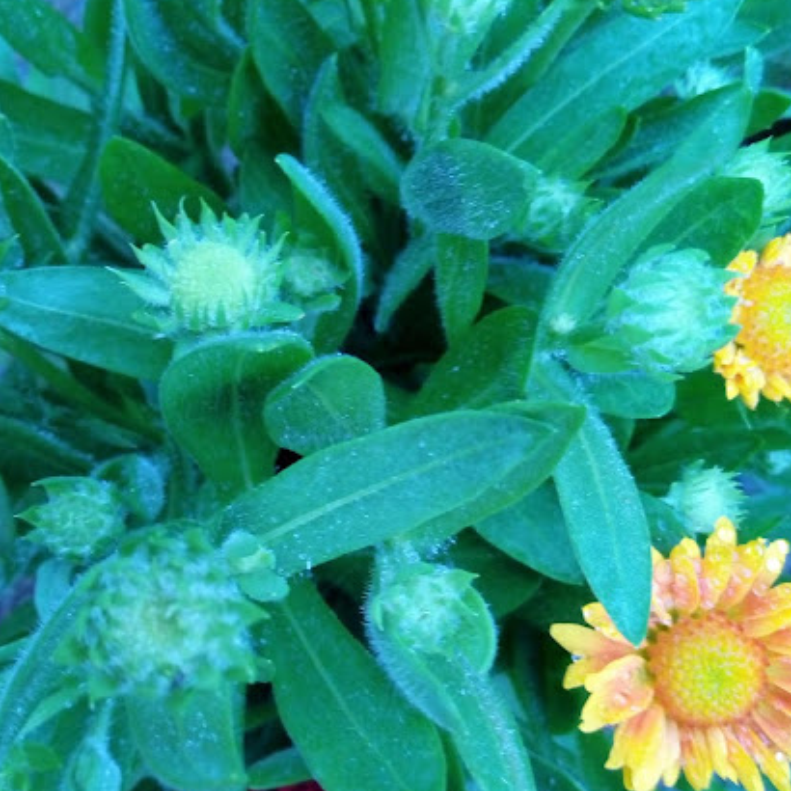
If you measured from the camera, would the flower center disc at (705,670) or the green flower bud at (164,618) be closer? green flower bud
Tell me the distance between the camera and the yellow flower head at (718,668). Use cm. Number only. 36.9
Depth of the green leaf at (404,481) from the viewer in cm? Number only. 33.0
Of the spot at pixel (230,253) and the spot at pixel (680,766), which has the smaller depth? spot at pixel (230,253)
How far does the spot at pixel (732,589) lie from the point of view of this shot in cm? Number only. 36.9
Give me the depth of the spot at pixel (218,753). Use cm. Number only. 32.5
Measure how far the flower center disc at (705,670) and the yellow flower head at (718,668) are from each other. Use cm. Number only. 0.3
